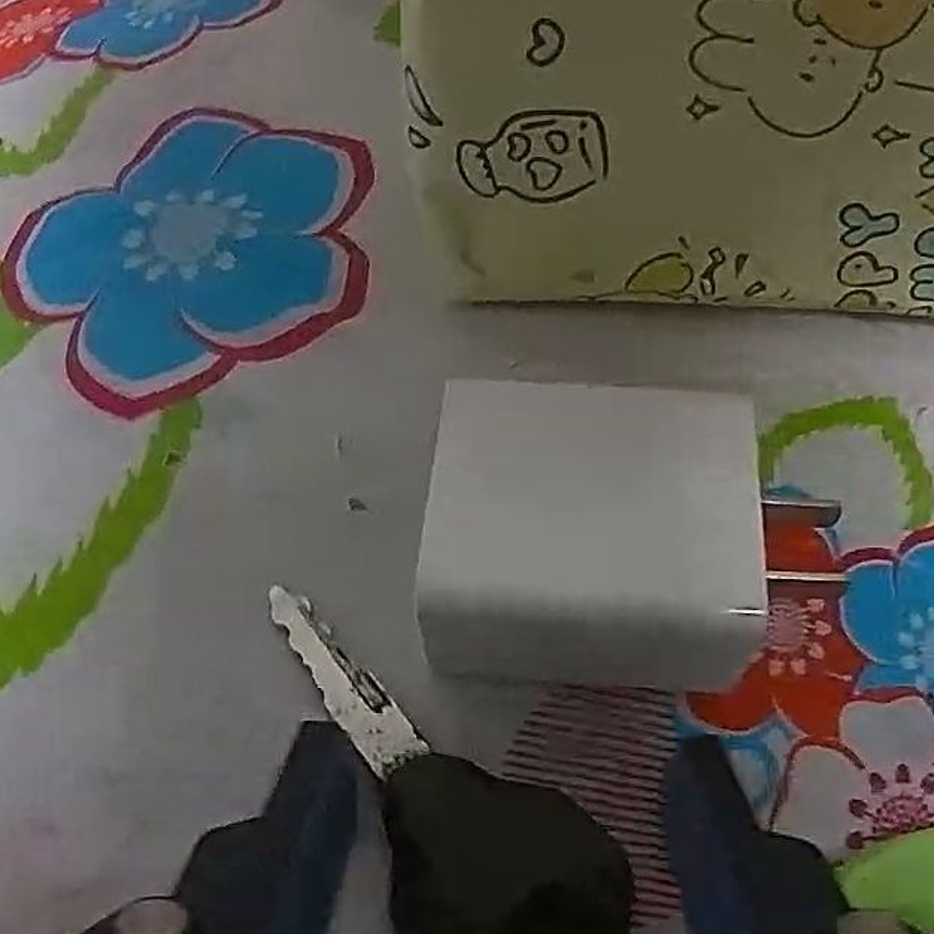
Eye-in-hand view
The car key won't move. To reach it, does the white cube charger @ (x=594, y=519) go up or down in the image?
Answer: Down
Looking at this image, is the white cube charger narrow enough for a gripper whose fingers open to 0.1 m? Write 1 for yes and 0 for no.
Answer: 1
